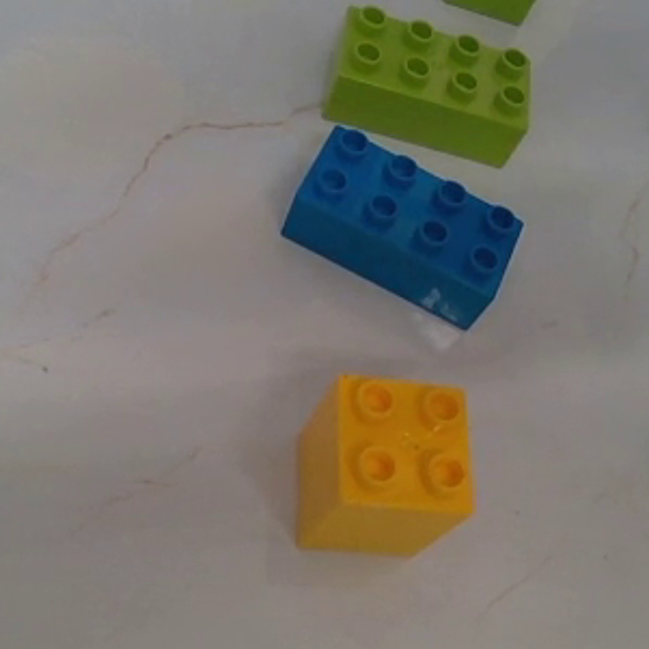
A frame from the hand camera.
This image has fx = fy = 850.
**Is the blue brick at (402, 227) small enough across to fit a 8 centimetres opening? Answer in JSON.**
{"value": true}

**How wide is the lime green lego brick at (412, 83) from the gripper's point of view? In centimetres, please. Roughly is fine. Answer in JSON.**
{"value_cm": 4}

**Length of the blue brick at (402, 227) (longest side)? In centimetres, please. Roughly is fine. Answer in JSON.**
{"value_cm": 6}

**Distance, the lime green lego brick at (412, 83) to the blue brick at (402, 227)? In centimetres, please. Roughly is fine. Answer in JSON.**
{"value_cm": 5}

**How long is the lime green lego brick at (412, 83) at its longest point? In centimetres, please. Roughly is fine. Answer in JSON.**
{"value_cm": 6}

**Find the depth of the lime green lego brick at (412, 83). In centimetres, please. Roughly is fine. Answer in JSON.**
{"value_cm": 26}

